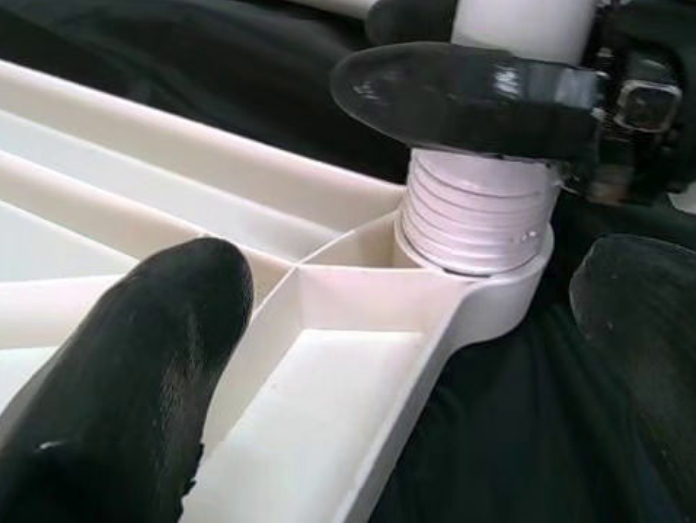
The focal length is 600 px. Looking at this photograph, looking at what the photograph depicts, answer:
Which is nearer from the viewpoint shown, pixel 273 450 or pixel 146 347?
pixel 146 347

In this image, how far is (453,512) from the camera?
168 millimetres

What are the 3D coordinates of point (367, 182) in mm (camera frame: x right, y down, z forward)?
(8, -30, 224)

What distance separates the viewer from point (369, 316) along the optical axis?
19.2cm

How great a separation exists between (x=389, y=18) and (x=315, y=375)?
119 mm

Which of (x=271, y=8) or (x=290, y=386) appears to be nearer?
(x=290, y=386)

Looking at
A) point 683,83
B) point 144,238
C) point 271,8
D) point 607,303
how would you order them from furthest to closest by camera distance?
point 271,8, point 144,238, point 683,83, point 607,303

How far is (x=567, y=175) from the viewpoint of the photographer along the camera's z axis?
16.4 cm

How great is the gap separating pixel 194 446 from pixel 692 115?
127 millimetres

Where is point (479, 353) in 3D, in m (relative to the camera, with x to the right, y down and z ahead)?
(0.045, 0.031, 0.203)

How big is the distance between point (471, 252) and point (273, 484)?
9.0 centimetres

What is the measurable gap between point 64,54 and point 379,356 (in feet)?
0.925

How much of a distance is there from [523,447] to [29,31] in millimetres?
370

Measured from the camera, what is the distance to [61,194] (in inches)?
9.49

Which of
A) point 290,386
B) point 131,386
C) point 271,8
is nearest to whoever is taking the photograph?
point 131,386

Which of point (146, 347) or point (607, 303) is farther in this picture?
point (607, 303)

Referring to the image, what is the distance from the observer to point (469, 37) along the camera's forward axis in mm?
151

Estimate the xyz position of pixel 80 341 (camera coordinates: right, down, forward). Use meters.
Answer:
(-0.030, 0.009, 0.067)

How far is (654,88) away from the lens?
0.132m

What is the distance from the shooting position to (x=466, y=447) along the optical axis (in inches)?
7.12

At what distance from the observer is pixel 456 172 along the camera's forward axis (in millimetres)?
170

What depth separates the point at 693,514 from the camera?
0.071 metres

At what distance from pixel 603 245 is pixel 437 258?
3.94 inches
